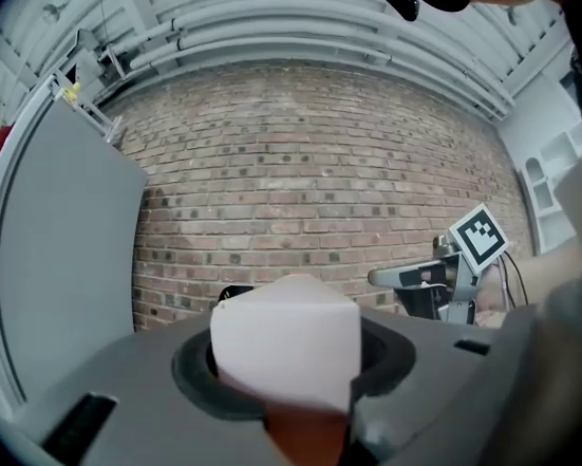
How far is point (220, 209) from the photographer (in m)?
0.590

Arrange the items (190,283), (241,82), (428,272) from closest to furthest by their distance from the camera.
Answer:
(428,272) → (190,283) → (241,82)

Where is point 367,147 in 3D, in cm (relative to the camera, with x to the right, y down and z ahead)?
(36.8, -41.0, 66.5)

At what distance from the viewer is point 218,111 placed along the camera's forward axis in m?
0.678

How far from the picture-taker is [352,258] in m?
0.577

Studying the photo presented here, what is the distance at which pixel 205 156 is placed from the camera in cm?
62.8

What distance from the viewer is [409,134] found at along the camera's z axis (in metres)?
0.702

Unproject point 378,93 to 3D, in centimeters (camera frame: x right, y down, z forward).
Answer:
(58.6, -91.7, 75.8)

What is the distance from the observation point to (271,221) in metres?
0.589

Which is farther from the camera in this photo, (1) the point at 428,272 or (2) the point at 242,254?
(2) the point at 242,254

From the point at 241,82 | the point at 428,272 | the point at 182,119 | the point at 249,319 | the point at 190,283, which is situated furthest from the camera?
the point at 241,82

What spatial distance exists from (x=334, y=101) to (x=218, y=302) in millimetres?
1127

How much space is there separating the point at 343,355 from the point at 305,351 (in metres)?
0.021

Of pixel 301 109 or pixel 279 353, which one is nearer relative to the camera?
pixel 279 353

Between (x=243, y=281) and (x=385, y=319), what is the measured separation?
1.776ft

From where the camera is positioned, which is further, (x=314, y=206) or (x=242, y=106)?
(x=242, y=106)

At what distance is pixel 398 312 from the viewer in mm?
545

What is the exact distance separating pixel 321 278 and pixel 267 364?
0.514 meters

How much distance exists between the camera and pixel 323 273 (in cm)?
56.5

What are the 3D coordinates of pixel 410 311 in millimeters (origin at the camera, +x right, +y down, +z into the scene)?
(190, 127, 208)

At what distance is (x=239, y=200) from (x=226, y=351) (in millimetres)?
586

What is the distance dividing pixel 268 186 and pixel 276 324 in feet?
1.944

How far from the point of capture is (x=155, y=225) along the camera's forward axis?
0.568 metres
